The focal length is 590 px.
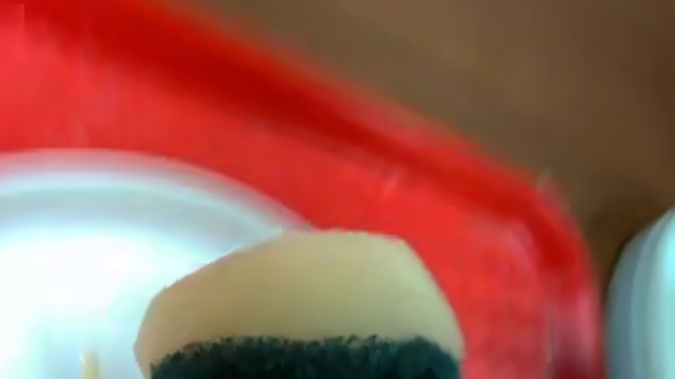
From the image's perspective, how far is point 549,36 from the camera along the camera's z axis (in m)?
0.326

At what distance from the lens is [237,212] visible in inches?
6.39

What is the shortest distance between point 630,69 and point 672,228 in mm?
123

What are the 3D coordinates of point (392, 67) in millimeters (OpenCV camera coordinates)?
(20, -46, 233)

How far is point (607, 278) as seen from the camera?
0.306 m

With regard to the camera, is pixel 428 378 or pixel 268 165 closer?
pixel 428 378

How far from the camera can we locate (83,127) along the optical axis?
141mm

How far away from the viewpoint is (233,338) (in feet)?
0.234

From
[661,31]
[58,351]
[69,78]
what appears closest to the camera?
[58,351]

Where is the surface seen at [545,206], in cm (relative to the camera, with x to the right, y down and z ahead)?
(8.7, 0.8, 25.5)

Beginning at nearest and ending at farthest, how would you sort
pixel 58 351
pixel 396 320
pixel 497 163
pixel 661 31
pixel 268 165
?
pixel 396 320, pixel 58 351, pixel 268 165, pixel 497 163, pixel 661 31

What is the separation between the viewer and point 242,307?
7.6 centimetres

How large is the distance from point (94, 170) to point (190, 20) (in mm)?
49

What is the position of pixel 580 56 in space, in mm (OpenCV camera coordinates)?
(133, -72, 345)

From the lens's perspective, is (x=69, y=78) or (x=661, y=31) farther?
(x=661, y=31)

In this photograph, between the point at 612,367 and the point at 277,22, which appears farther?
the point at 612,367

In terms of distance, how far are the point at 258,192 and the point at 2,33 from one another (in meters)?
0.077

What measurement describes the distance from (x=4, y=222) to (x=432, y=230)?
14.6 centimetres

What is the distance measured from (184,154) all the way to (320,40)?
75 mm

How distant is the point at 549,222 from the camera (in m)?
0.257

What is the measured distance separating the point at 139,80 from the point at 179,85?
0.011m

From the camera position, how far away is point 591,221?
309mm

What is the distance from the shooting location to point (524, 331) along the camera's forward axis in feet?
0.807
